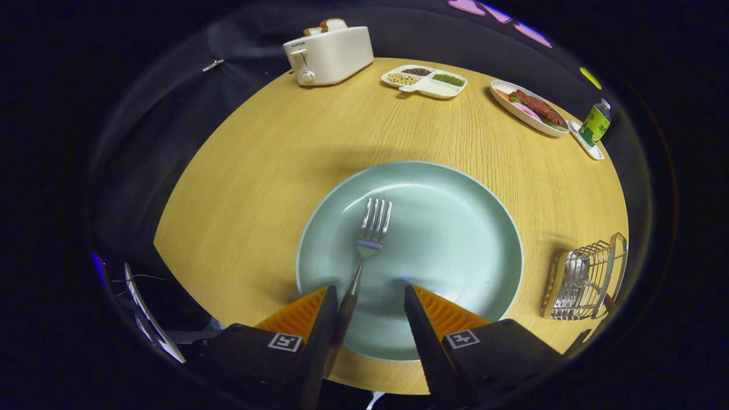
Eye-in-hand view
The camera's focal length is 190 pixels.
Question: Where in the image do you see the pale green plate, and how far from the camera (in centimeters)? Answer in JSON.
Answer: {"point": [460, 229], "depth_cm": 17.1}

Question: Give a pixel on the round wooden table, and its distance along the optical axis in centimeters. Answer in JSON.
Answer: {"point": [272, 170], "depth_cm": 25.1}

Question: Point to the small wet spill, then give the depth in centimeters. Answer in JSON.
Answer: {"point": null, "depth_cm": null}

